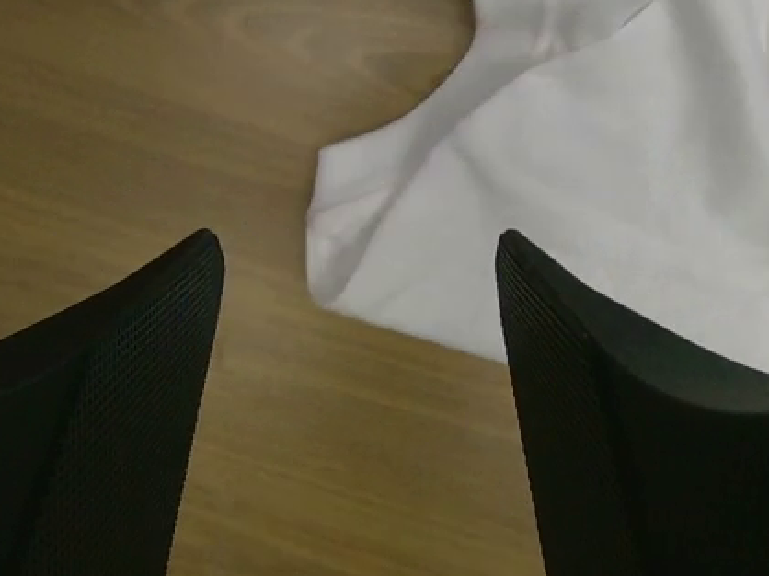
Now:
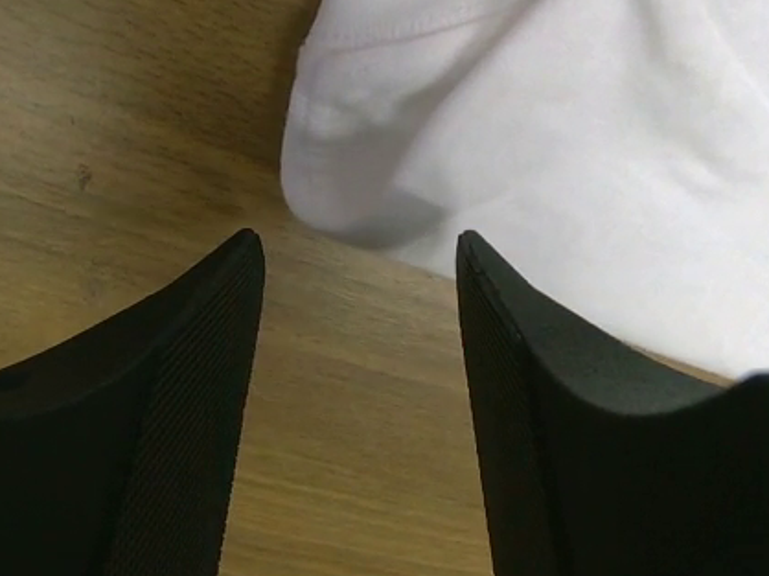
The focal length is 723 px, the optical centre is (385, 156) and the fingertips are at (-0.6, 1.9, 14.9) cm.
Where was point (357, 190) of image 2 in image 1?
[346, 283]
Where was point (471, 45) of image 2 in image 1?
[389, 197]
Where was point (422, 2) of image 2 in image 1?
[363, 178]
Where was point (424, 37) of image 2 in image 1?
[364, 196]
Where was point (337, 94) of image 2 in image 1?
[327, 232]
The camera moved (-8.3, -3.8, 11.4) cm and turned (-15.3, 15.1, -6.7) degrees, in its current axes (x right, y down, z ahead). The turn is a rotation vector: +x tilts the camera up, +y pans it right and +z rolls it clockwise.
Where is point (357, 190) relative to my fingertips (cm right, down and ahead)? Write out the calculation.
Match in image 1: (346, 283)
Lens distortion: small
Corrected for the turn = (346, 283) rotated by (15.3, -15.1, 6.7) degrees = (144, 72)
Shift in x = 144 - 357 = -213 px
Pixels from centre = 144 - 385 = -241 px
Depth = (focal length * move right - pixels from centre * move ahead) / shift = (723 * (-8.3) - (-241) * 11.4) / (-213) = (-6000.9 - (-2747.4)) / (-213) = -3253.5 / (-213) = 15.3 cm
Right of the camera = (x - centre x) * depth / focal length = (357 - 385) * 15.3 / 723 = -0.6 cm
Down from the camera = (y - centre y) * depth / focal length = (190 - 156) * 15.3 / 723 = 0.7 cm
Offset = (right, down, depth) - fingertips = (-0.6, 0.7, 15.3) - (-0.6, 1.9, 14.9) = (0.0, -1.2, 0.4) cm
If I closed now, would that point be between the fingertips? maybe
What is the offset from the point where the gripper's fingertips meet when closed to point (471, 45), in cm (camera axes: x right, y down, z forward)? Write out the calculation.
Match in image 1: (389, 197)
Lens distortion: small
Corrected for the turn = (389, 197) rotated by (15.3, -15.1, 6.7) degrees = (198, -13)
Shift in x = 198 - 471 = -273 px
Pixels from centre = 198 - 385 = -187 px
Depth = (focal length * move right - pixels from centre * move ahead) / shift = (723 * (-8.3) - (-187) * 11.4) / (-273) = (-6000.9 - (-2131.8)) / (-273) = -3869.1 / (-273) = 14.2 cm
Right of the camera = (x - centre x) * depth / focal length = (471 - 385) * 14.2 / 723 = 1.7 cm
Down from the camera = (y - centre y) * depth / focal length = (45 - 156) * 14.2 / 723 = -2.2 cm
Offset = (right, down, depth) - fingertips = (1.7, -2.2, 14.2) - (-0.6, 1.9, 14.9) = (2.3, -4.1, -0.7) cm
If I closed now, would that point be between the fingertips? no
